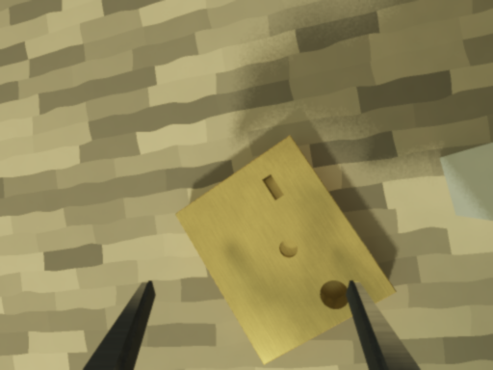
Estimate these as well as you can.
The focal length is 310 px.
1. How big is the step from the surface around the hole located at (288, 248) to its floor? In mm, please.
5
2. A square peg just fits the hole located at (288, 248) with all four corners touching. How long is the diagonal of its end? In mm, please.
11
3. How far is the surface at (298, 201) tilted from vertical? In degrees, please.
90
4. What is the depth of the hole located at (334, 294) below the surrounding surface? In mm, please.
18
